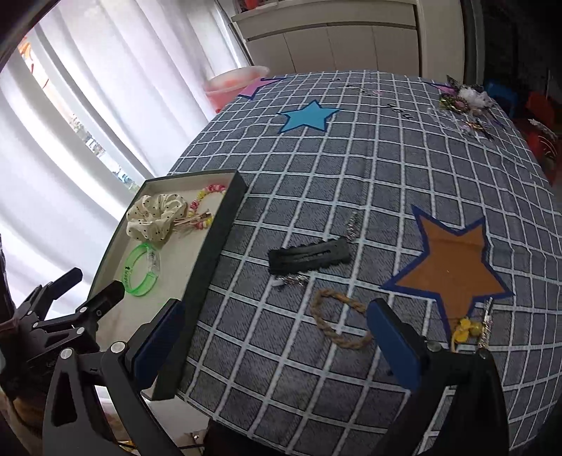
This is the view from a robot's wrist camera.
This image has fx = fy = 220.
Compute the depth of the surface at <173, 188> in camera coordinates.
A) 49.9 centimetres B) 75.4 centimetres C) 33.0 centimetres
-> C)
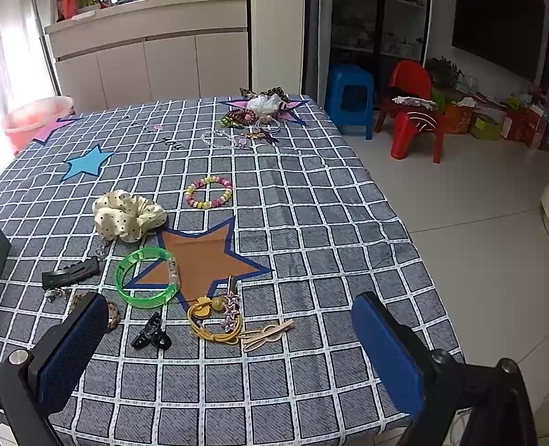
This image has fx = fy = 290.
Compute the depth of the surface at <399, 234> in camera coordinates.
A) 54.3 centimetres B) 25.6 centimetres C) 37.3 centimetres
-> C)
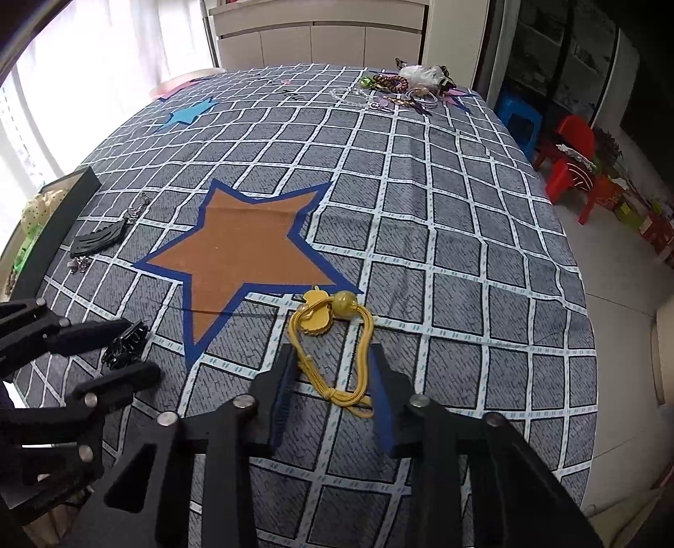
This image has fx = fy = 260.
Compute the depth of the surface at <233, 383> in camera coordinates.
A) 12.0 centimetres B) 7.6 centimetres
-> A)
